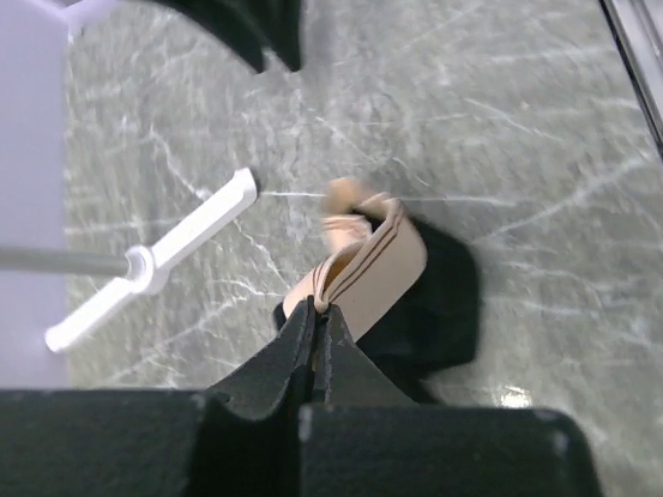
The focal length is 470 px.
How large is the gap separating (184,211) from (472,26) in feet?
1.221

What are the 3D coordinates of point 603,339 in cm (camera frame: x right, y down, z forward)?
(19.4, 6.5, 32.7)

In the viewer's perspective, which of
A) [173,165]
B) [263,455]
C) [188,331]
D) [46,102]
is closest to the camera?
[263,455]

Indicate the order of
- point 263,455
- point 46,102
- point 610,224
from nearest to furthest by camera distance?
point 263,455
point 610,224
point 46,102

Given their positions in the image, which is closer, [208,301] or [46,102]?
[208,301]

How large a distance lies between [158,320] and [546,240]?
0.430 m

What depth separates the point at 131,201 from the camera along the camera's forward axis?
24.50 inches

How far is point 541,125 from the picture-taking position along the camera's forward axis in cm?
37.7

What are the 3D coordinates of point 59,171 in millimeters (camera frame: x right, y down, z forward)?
(-413, -116, 718)

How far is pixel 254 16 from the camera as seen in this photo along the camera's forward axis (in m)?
0.324

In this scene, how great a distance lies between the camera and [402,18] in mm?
463

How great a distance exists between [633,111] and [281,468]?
393mm

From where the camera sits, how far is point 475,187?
15.55 inches

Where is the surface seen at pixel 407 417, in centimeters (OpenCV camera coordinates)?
(0.5, 1.2, 3.3)

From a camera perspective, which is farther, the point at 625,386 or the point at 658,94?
the point at 658,94

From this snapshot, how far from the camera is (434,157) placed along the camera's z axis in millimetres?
418

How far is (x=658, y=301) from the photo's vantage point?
31.5 cm

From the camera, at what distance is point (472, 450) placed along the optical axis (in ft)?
0.103

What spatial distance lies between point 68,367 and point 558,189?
24.64 inches

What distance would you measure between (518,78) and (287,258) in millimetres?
268

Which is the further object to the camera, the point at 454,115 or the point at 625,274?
the point at 454,115

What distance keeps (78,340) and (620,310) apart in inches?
24.29

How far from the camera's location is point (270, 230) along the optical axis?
496 millimetres
